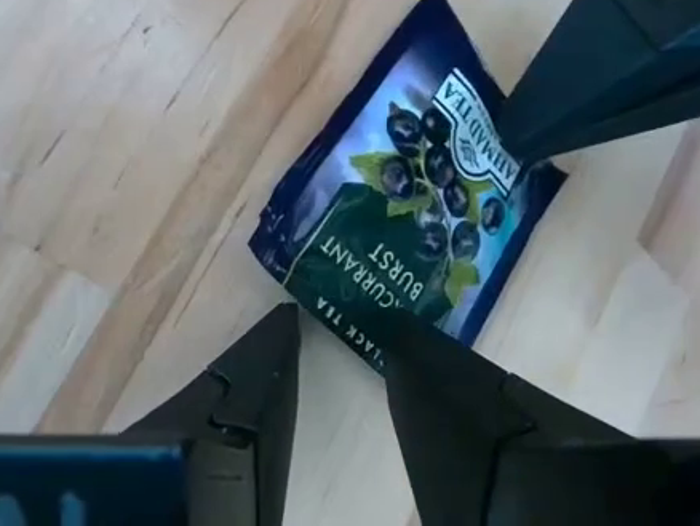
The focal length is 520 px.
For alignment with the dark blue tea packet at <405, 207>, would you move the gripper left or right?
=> Right.
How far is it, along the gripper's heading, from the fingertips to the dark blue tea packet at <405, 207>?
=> Approx. 1.6 centimetres.
